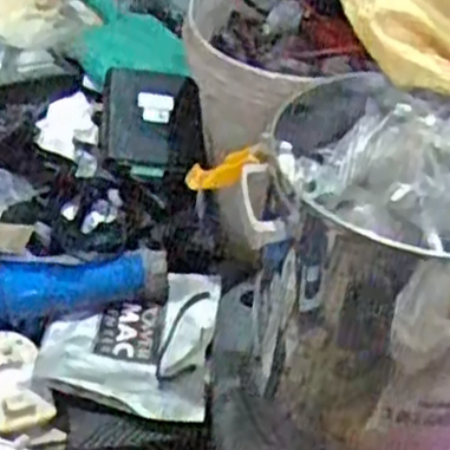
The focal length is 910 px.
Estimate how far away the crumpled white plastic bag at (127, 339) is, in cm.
105.9
